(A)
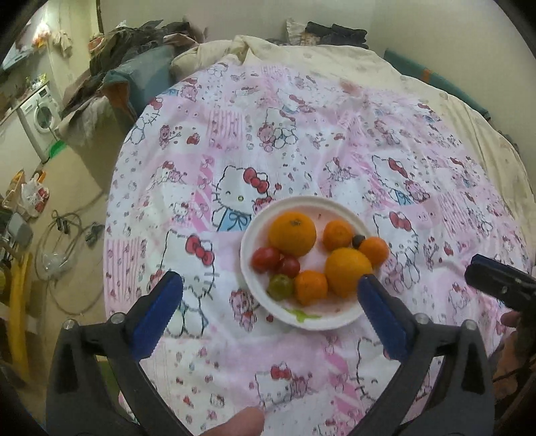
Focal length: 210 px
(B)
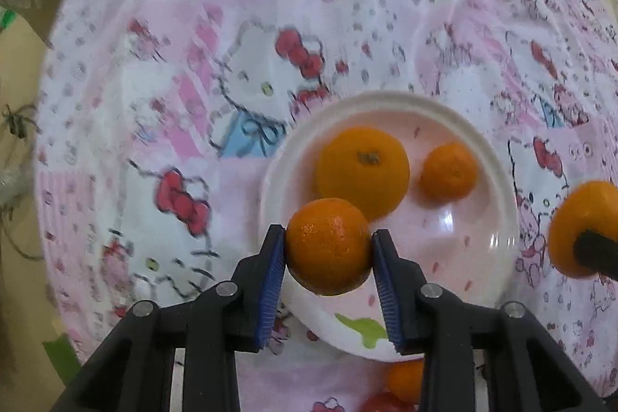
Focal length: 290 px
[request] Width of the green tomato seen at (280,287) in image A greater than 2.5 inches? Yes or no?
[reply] No.
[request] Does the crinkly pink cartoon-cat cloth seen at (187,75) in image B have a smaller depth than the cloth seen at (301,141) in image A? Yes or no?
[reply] Yes.
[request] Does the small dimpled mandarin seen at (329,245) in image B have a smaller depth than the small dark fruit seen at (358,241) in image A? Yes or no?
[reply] Yes.
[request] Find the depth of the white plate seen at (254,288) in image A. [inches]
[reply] Roughly 9.1 inches.
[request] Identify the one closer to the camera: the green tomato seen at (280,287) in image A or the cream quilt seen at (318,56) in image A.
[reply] The green tomato.
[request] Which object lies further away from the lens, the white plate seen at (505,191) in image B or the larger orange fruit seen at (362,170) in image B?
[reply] The white plate.
